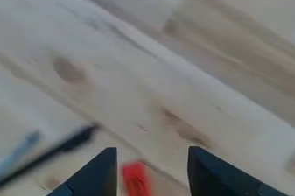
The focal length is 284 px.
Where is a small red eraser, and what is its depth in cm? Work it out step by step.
Position in the image: (136, 187)
Opposite edges: (125, 190), (152, 185)
Size in pixels = sqrt((152 - 125)^2 + (190 - 185)^2) = 27 px
True size: about 2.5 cm
Distance = focal length * true size / size in pixels = 284 * 2.5 / 27 = 26.3 cm
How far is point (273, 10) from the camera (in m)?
0.22
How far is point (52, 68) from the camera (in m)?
0.27
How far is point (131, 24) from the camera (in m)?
0.25
